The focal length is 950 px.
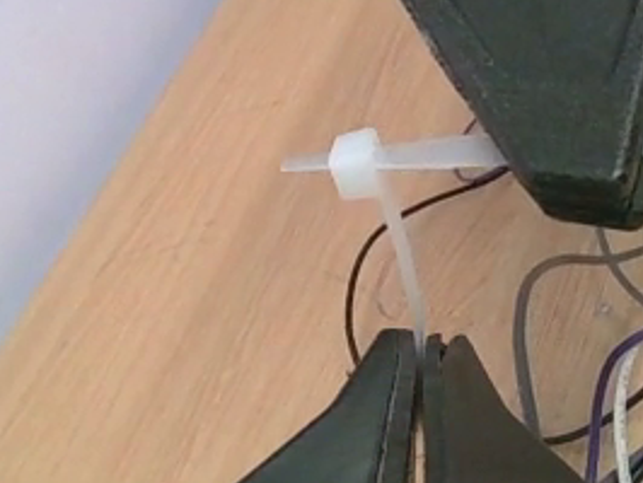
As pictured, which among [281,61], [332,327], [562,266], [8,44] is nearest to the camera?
[562,266]

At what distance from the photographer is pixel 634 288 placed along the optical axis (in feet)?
1.024

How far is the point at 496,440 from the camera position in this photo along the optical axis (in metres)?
0.095

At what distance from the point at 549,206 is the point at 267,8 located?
59.0 cm

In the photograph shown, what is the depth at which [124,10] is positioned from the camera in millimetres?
726

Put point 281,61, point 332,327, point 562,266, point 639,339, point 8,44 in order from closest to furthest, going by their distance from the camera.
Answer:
point 639,339
point 562,266
point 332,327
point 281,61
point 8,44

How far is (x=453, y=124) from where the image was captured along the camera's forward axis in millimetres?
442

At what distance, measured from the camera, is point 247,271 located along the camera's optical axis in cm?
48.3

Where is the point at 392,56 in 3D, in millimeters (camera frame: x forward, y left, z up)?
(517, -40, 101)

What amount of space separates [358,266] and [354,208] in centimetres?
4.1

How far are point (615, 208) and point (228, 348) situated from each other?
362mm

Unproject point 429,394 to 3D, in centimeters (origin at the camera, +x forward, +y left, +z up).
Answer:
(11.0, -1.3, -1.8)

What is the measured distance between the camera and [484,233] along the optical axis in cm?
38.0

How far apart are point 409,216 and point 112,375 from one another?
190mm

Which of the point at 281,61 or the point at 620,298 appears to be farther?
the point at 281,61

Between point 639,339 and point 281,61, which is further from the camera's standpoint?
point 281,61

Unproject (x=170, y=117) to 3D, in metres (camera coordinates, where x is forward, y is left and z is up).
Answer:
(0.664, 0.102, 0.085)

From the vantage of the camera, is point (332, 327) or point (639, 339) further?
point (332, 327)

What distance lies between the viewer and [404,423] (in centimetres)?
10.1

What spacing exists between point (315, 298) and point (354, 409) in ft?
1.065

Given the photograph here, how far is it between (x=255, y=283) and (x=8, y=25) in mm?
314

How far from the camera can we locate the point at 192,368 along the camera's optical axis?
463 mm

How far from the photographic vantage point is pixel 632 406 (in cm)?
28.5
